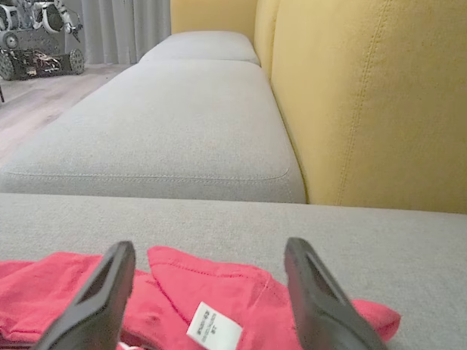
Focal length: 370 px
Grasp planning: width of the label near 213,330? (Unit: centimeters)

3.1 cm

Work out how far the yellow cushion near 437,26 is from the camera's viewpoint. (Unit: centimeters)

43.0 cm

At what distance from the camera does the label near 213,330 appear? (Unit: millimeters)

227 mm

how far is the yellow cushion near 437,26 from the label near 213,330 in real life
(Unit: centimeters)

44.9 cm

